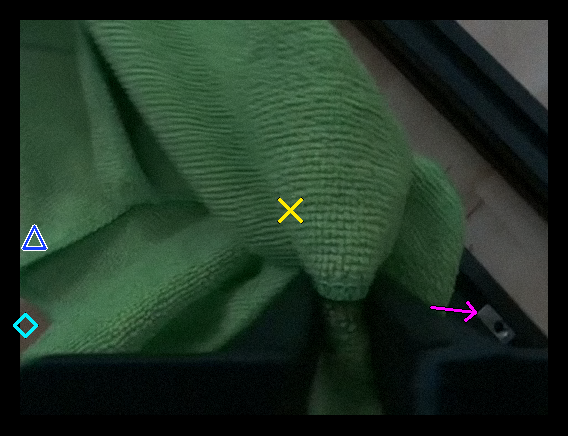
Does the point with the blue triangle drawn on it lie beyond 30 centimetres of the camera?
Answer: no
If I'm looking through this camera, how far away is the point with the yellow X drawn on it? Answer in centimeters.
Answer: 9.1
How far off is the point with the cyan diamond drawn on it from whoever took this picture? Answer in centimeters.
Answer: 17.3
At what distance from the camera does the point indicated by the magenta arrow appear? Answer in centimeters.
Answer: 13.4
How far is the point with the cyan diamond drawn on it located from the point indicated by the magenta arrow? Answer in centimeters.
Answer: 20.0
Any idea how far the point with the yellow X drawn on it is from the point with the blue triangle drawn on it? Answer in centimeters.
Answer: 12.4
